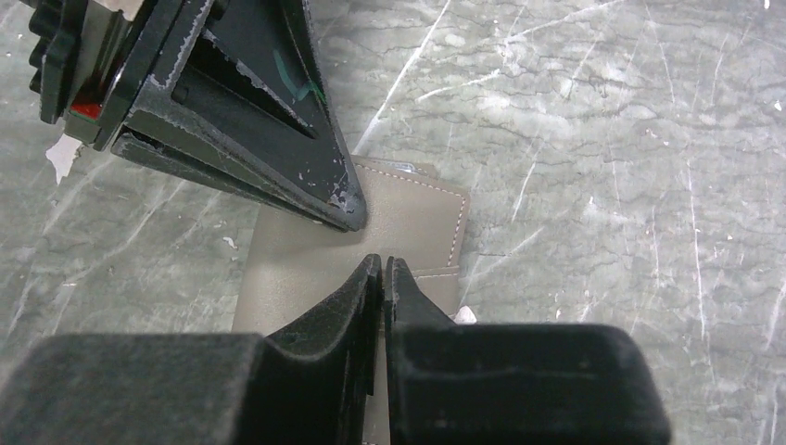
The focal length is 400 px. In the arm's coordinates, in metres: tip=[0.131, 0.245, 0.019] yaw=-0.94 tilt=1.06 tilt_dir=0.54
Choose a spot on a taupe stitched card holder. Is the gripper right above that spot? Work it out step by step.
Taupe stitched card holder: at (304, 257)
Where the gripper would land: (379, 274)
Error right in the image ≈ -0.031 m
Error up in the image ≈ 0.005 m
Image right, in the arm's axes = (cos(yaw), sin(yaw)) = (cos(-0.94), sin(-0.94)) = (0.590, -0.808)
Image up, in the arm's axes = (-sin(yaw), cos(yaw)) = (0.808, 0.590)
Move = error right × image right + error up × image up = -0.031 × (0.590, -0.808) + 0.005 × (0.808, 0.590) = (-0.014, 0.028) m
Goal = tip + move = (0.131, 0.245) + (-0.014, 0.028) = (0.117, 0.273) m
Distance to move = √((-0.014)² + 0.028²) = 0.031 m
Lined up (within 0.02 m)? 0.031 ≥ 0.02, so no
